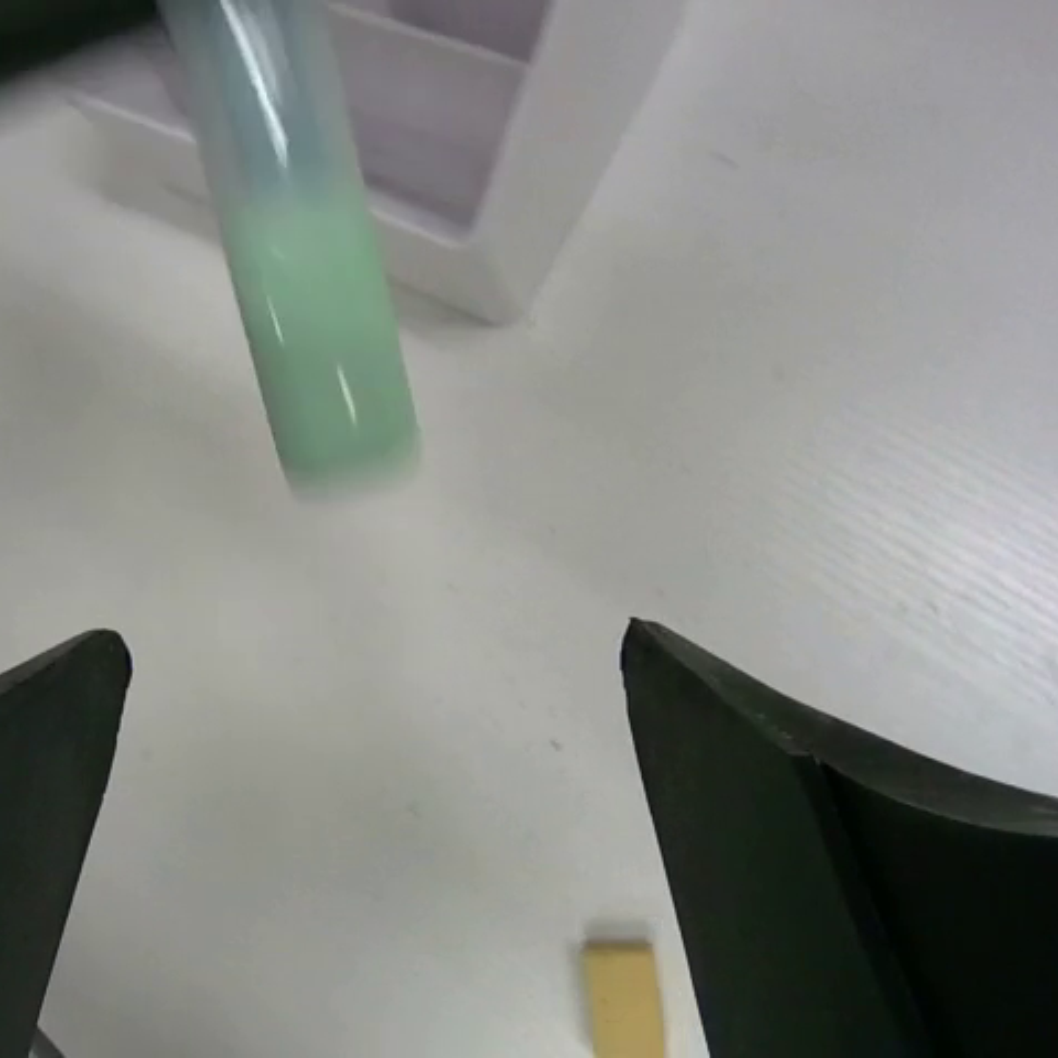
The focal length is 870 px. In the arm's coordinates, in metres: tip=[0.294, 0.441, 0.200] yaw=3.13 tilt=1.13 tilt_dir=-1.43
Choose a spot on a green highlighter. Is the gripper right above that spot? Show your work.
Green highlighter: at (258, 60)
Where the gripper would land: (540, 694)
Error right in the image ≈ 0.000 m
Error up in the image ≈ 0.080 m
Image right, in the arm's axes = (cos(yaw), sin(yaw)) = (cos(3.13), sin(3.13)) = (-1.000, 0.012)
Image up, in the arm's axes = (-sin(yaw), cos(yaw)) = (-0.012, -1.000)
Move = error right × image right + error up × image up = 0.000 × (-1.000, 0.012) + 0.080 × (-0.012, -1.000) = (-0.001, -0.080) m
Goal = tip + move = (0.294, 0.441) + (-0.001, -0.080) = (0.293, 0.361) m
Distance to move = √((-0.001)² + (-0.080)²) = 0.080 m
Lined up (within 0.02 m)? 0.080 ≥ 0.02, so no
